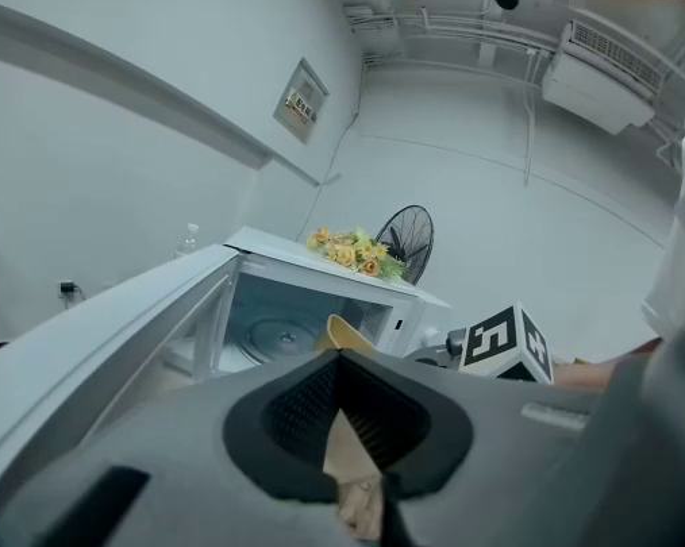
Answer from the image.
Distance of the container at pixel (342, 330) from the lens? Give it in centimeters. A rough figure will do. Tell me briefly. 35 centimetres, roughly.
I want to know how far the point at (507, 245) is from the camera. Give it in centimeters. A rough figure will do. Tell me briefly. 139 centimetres.
By how much does the camera's distance to the point at (431, 122) exceed its distance to the point at (234, 361)? Give it in centimeters. A rough figure will do. Tell me briefly. By about 118 centimetres.
Camera-to-point at (314, 200) range? Give it in centimeters. A rough figure will do. Tell me briefly. Roughly 192 centimetres from the viewpoint.
How far is the point at (295, 253) from where the picture was taken? Give it in centimeters. A rough figure will do. Answer in a sentence. Its depth is about 36 centimetres.
How far does the point at (295, 253) sit from the container at pixel (342, 330)? Give it in centimeters. A rough figure will do. Tell me briefly. Looks like 16 centimetres.
The point at (508, 301) closer than 200 centimetres to the lens? (Y/N) Y
